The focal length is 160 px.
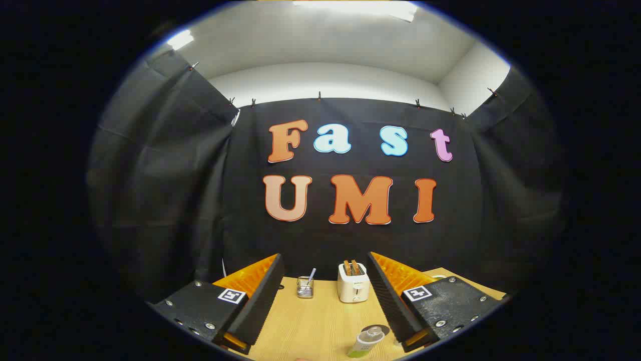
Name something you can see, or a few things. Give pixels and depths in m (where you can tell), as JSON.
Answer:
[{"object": "white toaster", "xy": [353, 284], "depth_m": 0.494}, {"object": "dark round coaster", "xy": [386, 330]}, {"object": "wooden table", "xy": [320, 321]}, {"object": "small wire holder", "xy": [305, 287]}]

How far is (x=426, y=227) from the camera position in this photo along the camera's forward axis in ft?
2.705

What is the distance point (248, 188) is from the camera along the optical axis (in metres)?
0.936

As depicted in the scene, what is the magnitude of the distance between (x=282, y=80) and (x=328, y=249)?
1.709m

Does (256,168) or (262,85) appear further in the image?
(262,85)

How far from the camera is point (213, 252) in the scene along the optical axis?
74.3cm

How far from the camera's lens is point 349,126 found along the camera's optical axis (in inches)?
38.98

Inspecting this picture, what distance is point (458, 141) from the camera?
3.085ft

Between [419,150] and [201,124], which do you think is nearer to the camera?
[201,124]

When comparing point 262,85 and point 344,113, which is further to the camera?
point 262,85

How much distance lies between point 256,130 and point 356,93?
0.930 metres

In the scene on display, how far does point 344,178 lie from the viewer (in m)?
0.900

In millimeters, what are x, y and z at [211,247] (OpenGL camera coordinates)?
(-671, -410, -740)

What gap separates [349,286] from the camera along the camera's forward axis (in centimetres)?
49.2

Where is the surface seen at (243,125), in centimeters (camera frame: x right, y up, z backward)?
(-59.8, 52.1, -101.8)

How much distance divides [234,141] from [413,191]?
123.7 centimetres

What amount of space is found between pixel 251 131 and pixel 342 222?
3.006ft

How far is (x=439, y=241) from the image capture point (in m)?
0.799
